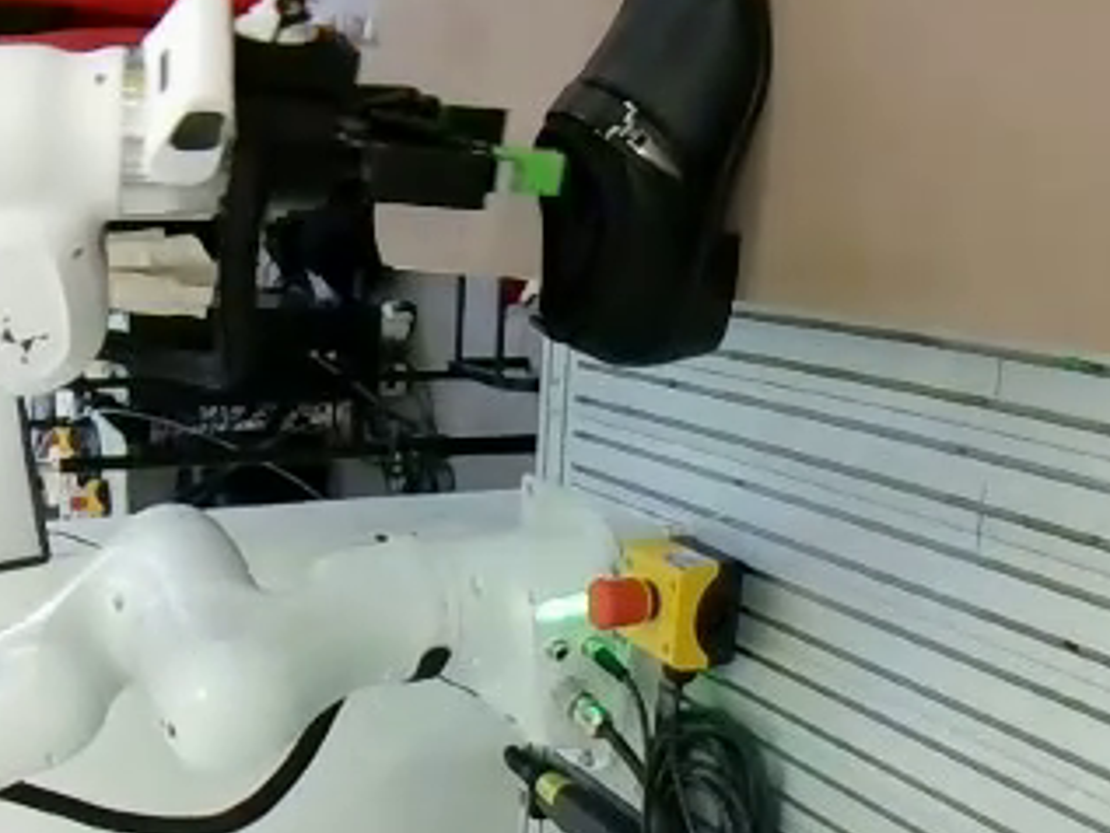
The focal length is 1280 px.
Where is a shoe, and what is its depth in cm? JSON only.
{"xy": [660, 110], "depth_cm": 60.8}
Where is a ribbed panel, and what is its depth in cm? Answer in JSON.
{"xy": [1055, 575], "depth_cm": 66.2}
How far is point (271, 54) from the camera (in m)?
0.57
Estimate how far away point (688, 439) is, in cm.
95.9
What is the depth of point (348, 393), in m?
3.31
